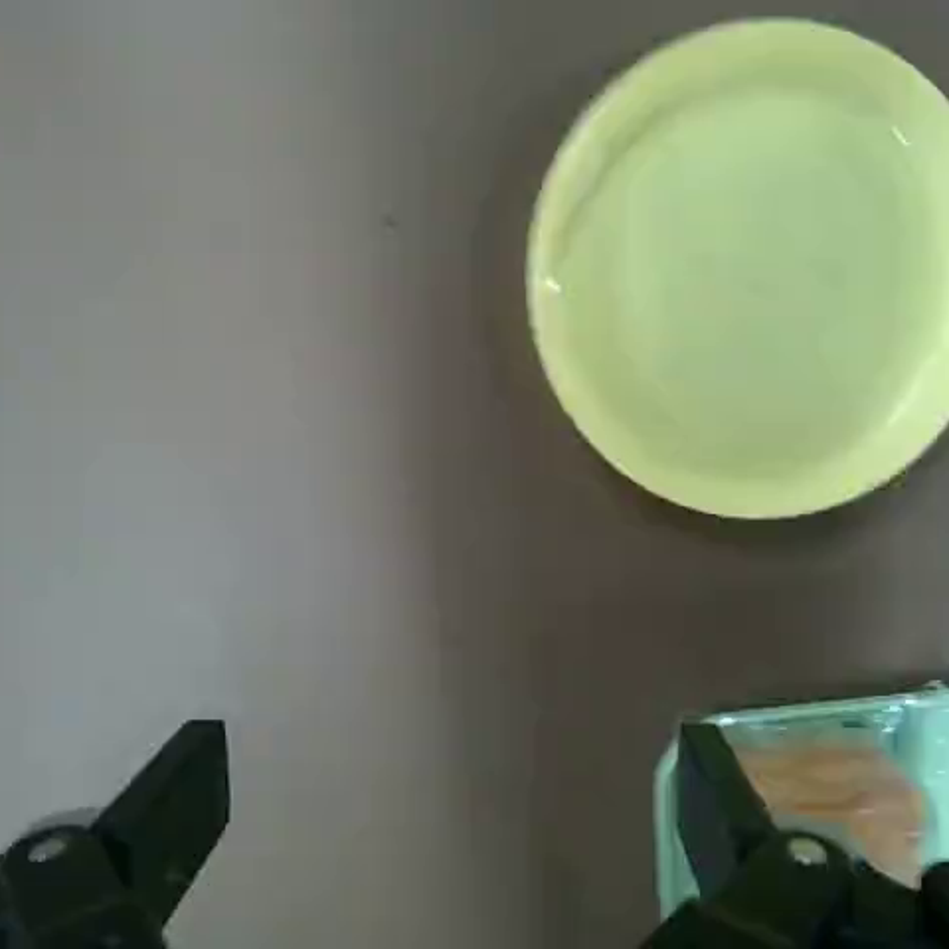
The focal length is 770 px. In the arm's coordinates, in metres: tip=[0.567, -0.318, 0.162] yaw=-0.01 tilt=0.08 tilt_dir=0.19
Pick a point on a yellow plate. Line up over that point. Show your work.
Yellow plate: at (764, 267)
Going straight down, the gripper lands at: (455, 563)
Offset right in the picture ≈ 0.125 m
Offset up in the picture ≈ 0.120 m
Picture right, in the arm's axes = (cos(yaw), sin(yaw)) = (cos(-0.01), sin(-0.01)) = (1.000, -0.010)
Picture up, in the arm's axes = (-sin(yaw), cos(yaw)) = (0.010, 1.000)
Move = offset right × picture right + offset up × picture up = 0.125 × (1.000, -0.010) + 0.120 × (0.010, 1.000) = (0.126, 0.119) m
New position = tip + move = (0.567, -0.318) + (0.126, 0.119) = (0.693, -0.199) m
Distance to move = √(0.126² + 0.119²) = 0.173 m
Lined up before moving (within 0.02 m)? 0.173 ≥ 0.02, so no
